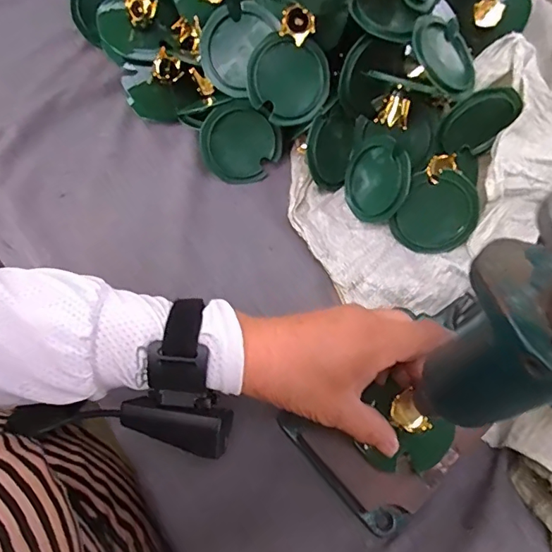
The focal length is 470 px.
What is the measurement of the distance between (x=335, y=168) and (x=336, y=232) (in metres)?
0.062

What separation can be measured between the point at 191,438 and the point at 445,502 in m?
0.200

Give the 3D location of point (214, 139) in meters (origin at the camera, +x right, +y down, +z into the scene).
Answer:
(-0.057, -0.127, 0.444)

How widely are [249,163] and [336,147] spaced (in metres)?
0.084

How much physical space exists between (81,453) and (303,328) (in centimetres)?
23.3

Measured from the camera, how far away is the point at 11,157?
0.459m

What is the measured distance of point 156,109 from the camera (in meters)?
0.561

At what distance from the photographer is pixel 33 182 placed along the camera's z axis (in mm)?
456

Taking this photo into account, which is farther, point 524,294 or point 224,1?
point 224,1

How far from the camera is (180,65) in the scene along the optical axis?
452 mm

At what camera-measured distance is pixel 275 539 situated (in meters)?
0.345

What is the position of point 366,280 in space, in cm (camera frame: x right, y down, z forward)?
(8.0, 0.5, 41.7)

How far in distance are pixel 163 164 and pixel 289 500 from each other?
1.063ft

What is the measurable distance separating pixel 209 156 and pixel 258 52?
10.2 centimetres

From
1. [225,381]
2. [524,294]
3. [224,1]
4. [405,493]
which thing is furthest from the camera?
[224,1]

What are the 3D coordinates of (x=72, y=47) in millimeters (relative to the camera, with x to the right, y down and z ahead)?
(-227, -255, 533)

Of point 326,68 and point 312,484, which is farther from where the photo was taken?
point 326,68

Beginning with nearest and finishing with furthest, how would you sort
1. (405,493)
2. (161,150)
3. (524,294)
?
(524,294), (405,493), (161,150)

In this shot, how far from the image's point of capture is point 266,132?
44.4 centimetres

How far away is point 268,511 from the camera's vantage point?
1.159 ft

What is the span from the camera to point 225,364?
0.275 metres

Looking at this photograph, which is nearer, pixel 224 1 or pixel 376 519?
pixel 376 519

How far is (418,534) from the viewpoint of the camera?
34.3 cm
